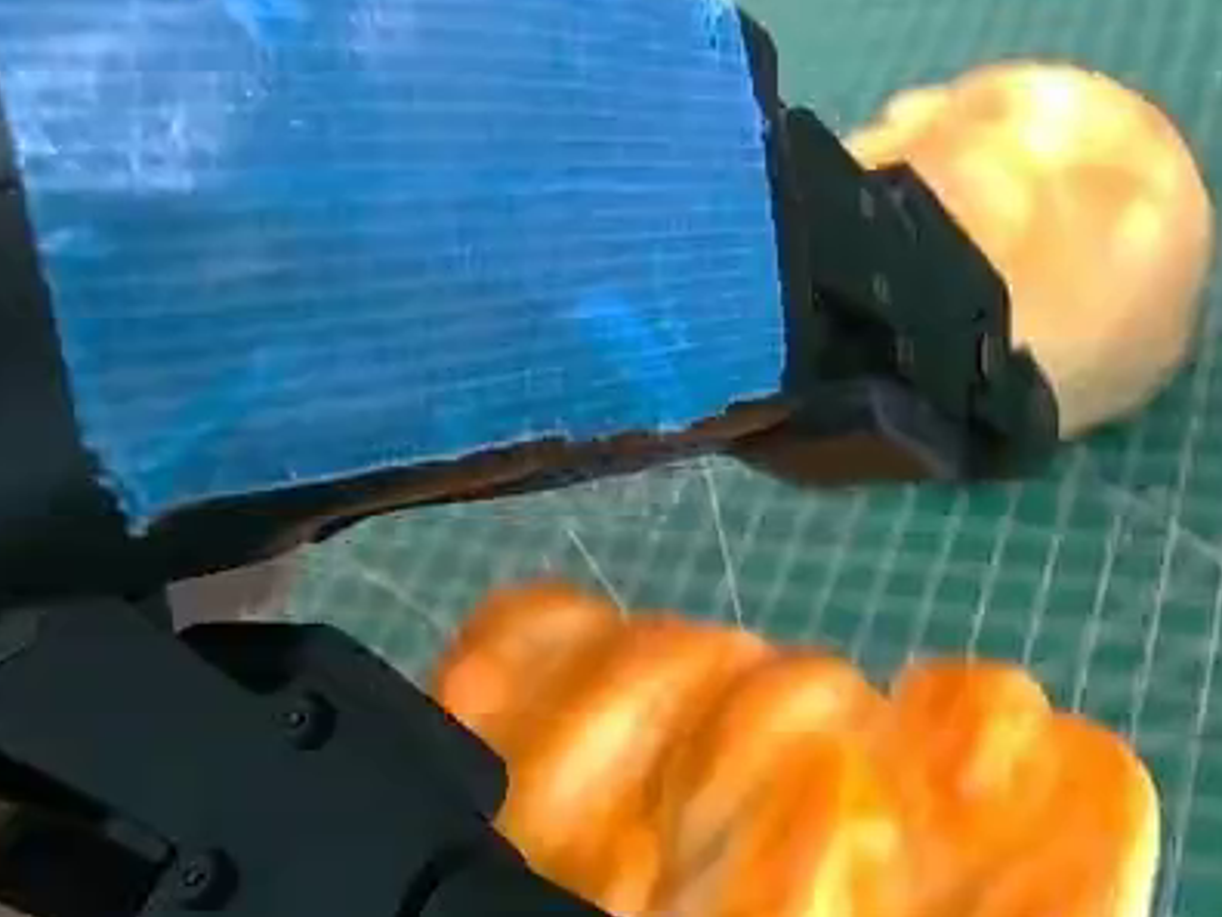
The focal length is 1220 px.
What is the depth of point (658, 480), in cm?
25.1
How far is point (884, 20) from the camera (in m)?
0.338
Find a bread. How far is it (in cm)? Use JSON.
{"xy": [1059, 168], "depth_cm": 20.6}
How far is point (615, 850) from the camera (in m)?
0.154
